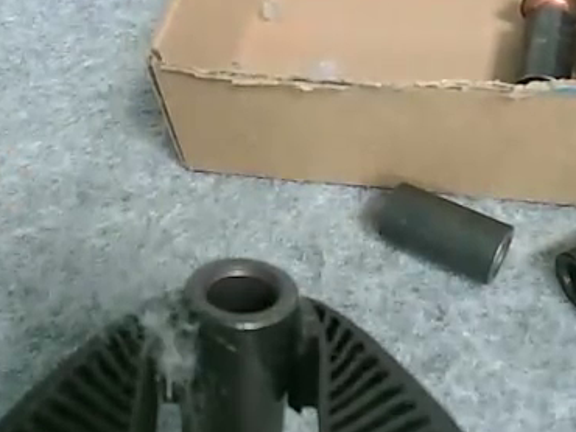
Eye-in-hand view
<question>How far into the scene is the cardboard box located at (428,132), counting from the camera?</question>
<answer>Approximately 19.5 centimetres.</answer>
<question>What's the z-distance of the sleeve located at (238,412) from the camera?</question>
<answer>It's about 11.8 centimetres away.</answer>
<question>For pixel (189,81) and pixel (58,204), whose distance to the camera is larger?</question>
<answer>It would be pixel (58,204).</answer>
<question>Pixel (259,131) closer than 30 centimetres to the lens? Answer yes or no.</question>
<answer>yes</answer>
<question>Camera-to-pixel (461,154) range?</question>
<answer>Looks like 20.1 centimetres.</answer>
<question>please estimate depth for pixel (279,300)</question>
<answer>Around 11.6 centimetres.</answer>
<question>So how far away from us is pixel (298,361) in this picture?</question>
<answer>It's 11.9 centimetres away.</answer>
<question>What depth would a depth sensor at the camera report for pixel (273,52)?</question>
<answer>Maybe 26.4 centimetres.</answer>
